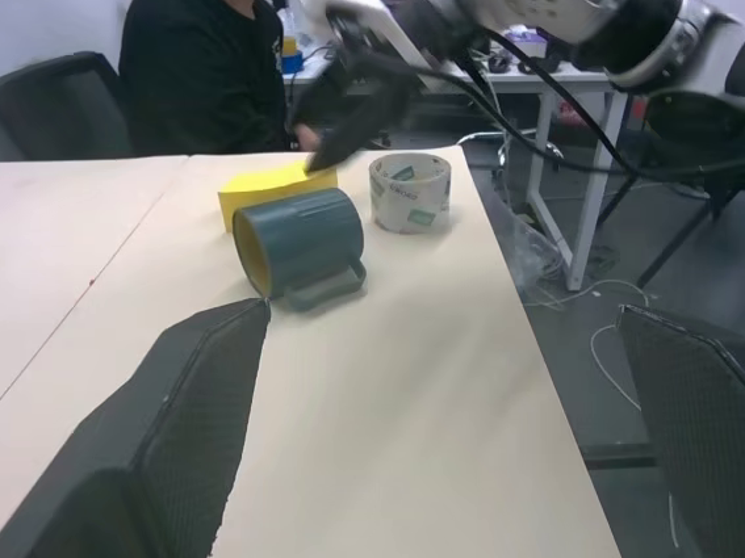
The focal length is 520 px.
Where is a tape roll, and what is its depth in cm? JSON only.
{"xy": [411, 192], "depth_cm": 55.2}
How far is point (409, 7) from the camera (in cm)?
31.9
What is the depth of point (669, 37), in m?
0.312
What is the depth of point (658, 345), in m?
0.088
